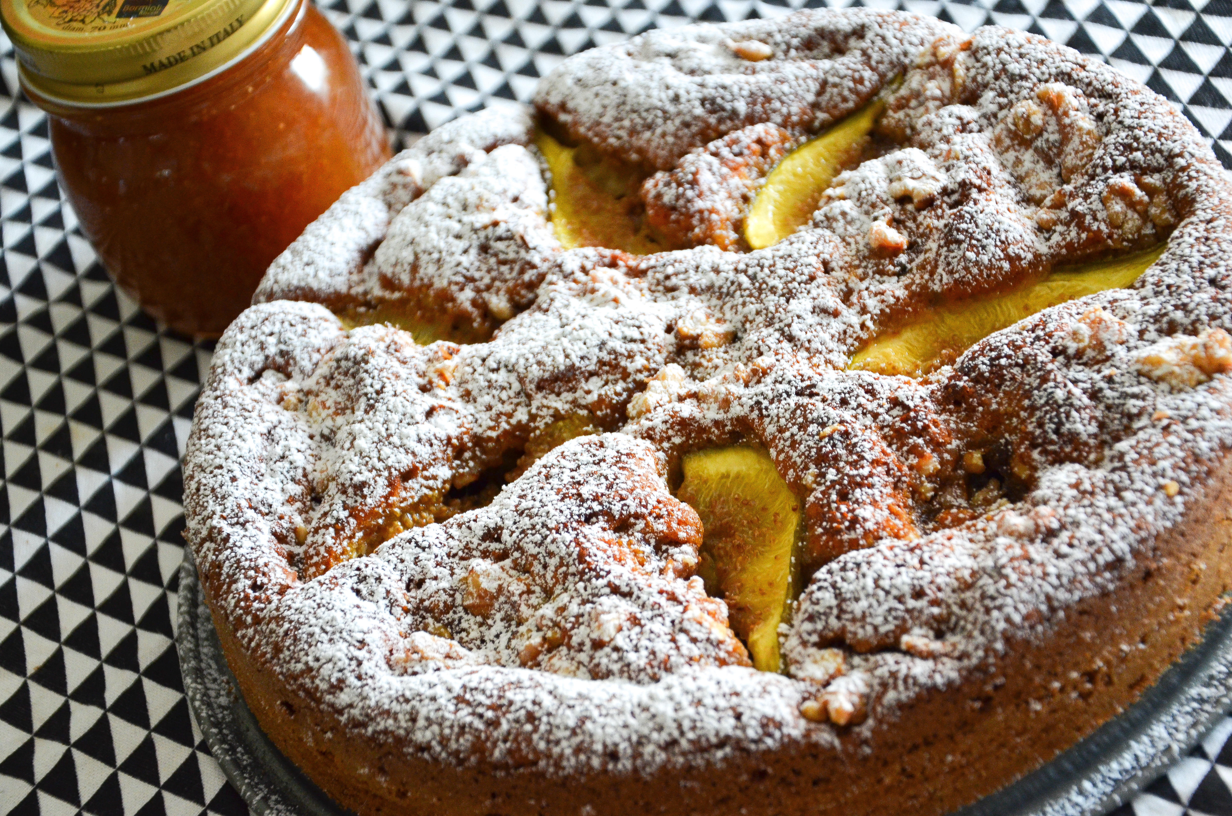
<question>Work out how long the fig slice located at (991, 316) is.</question>
<answer>0.062 meters</answer>
